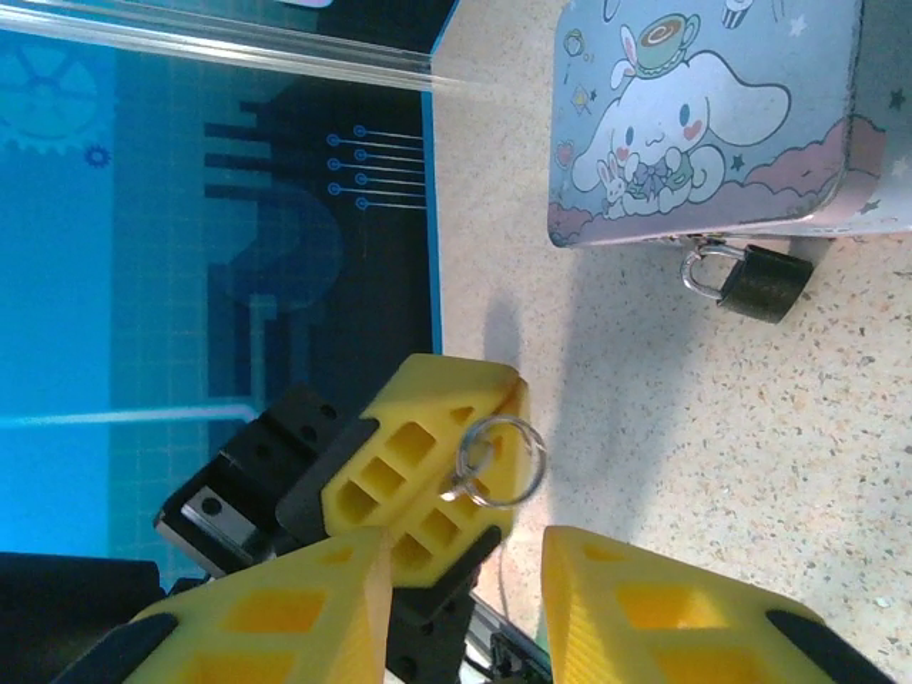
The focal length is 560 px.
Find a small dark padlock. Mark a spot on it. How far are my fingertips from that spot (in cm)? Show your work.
Where the fingertips would meet: pixel (466, 555), depth ≈ 9.3 cm
Small dark padlock: pixel (764, 284), depth ≈ 24.4 cm
Forward = object depth - fingertip depth = 24.4 - 9.3 = 15.1 cm
Right of the fingertips ≈ 13.3 cm
Down from the fingertips ≈ -6.3 cm
Distance = √(forward² + right² + down²) = √(15.1² + 13.3² + (-6.3)²) = 21.1 cm
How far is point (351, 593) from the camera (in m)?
0.068
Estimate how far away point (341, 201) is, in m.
0.797
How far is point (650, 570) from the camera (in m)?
0.073
